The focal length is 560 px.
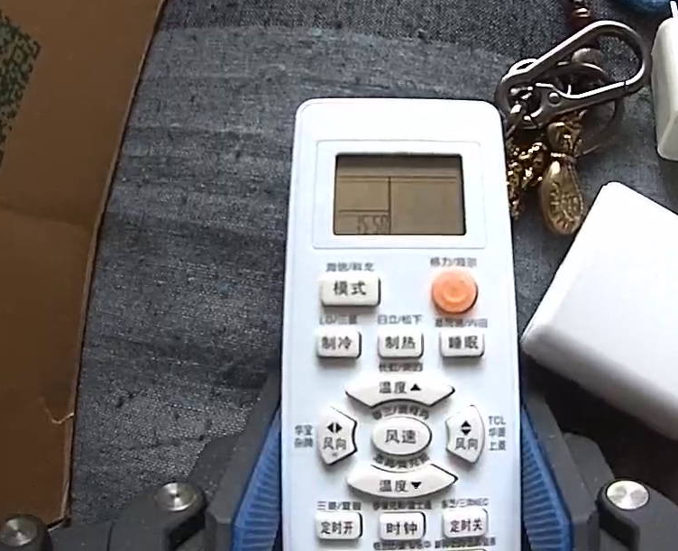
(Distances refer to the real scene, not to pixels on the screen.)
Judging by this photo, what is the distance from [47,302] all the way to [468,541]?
0.11m

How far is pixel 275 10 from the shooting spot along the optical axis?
14.2 centimetres

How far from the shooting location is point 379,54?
13.5 cm

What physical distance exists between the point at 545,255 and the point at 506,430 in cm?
4.5

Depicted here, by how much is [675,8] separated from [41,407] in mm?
195

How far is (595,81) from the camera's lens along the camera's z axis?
0.404ft

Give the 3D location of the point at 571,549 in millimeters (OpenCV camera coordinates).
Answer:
(33, 41, 69)

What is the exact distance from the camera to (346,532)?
0.10 metres

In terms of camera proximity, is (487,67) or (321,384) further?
(487,67)

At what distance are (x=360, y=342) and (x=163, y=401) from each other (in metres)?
0.06

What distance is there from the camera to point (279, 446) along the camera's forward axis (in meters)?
0.10

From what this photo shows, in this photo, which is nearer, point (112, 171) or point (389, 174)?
point (389, 174)

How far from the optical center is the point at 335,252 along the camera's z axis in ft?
0.36

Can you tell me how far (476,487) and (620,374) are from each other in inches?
1.37

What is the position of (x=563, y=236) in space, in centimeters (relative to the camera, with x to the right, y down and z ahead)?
(5.2, -0.9, 12.2)

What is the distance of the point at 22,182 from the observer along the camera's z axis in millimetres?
106

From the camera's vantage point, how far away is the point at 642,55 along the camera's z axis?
0.387 feet

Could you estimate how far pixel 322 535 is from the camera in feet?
0.31

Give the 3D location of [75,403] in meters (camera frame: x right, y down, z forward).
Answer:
(-0.070, 0.034, 0.132)

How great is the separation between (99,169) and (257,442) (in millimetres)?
82

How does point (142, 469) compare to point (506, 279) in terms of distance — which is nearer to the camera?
point (506, 279)
